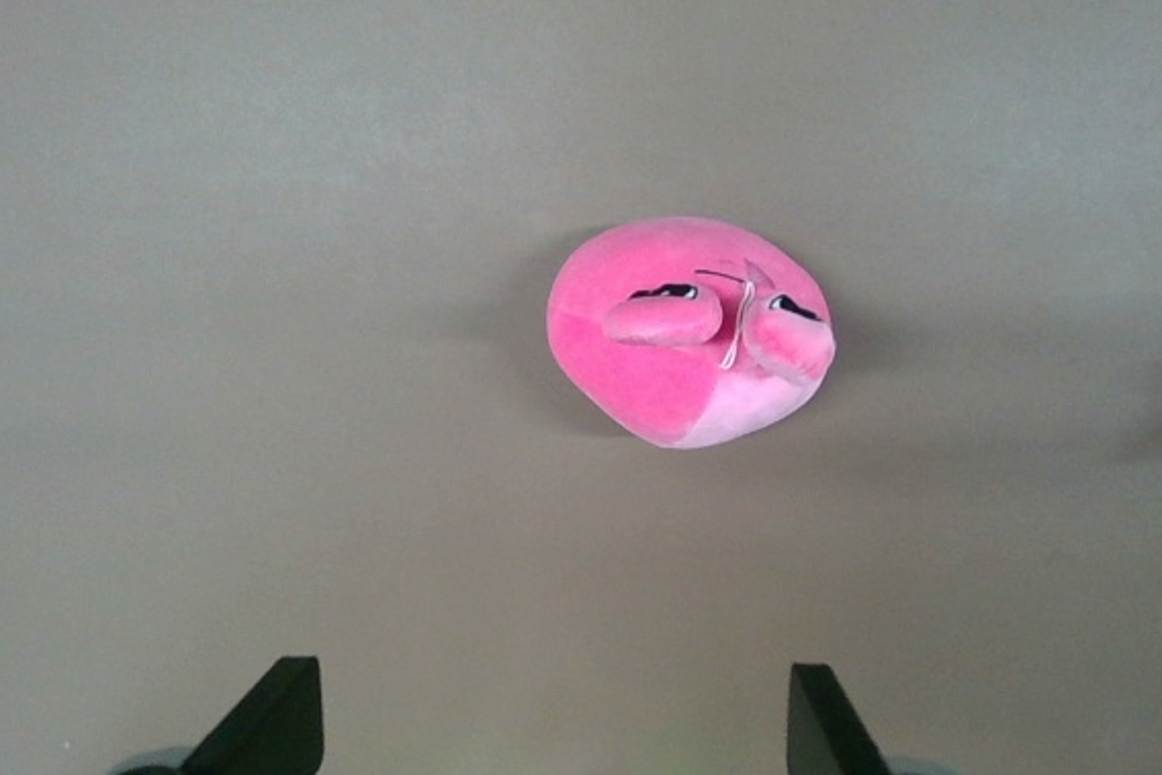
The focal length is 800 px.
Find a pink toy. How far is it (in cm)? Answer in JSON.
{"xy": [688, 324], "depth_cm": 39.9}
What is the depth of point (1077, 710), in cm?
63.6
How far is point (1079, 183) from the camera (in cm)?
53.5
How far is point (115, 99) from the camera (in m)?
0.55
